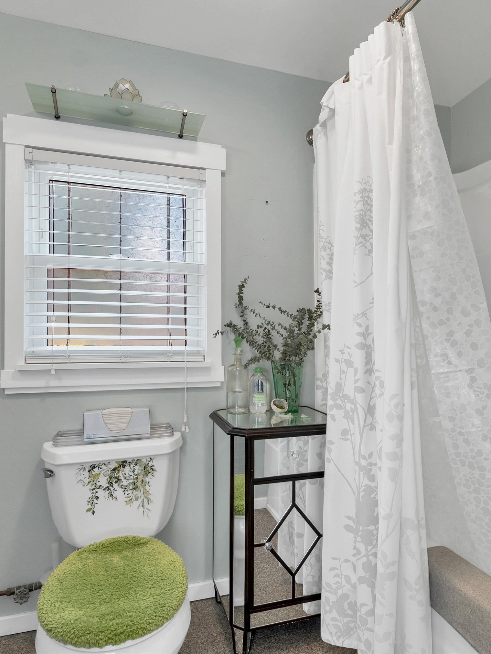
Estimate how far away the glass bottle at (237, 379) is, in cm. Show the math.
Endpoints: (237, 337), (237, 413)
Physical size ≈ 31.6 cm
Size in pixels = 413 - 337 = 76 px
Focal length ≈ 410 px
Depth = focal length * physical size / size in pixels = 410 * 31.6 / 76 = 170.5 cm
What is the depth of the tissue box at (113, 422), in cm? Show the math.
Endpoints: (84, 425), (149, 421)
Physical size ≈ 24.4 cm
Size in pixels = sqrt((149 - 84)^2 + (425 - 421)^2) = 65 px
Depth = focal length * physical size / size in pixels = 410 * 24.4 / 65 = 153.9 cm
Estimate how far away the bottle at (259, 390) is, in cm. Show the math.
Endpoints: (260, 367), (259, 413)
Physical size ≈ 19.1 cm
Size in pixels = sqrt((260 - 259)^2 + (413 - 367)^2) = 46 px
Depth = focal length * physical size / size in pixels = 410 * 19.1 / 46 = 170.2 cm
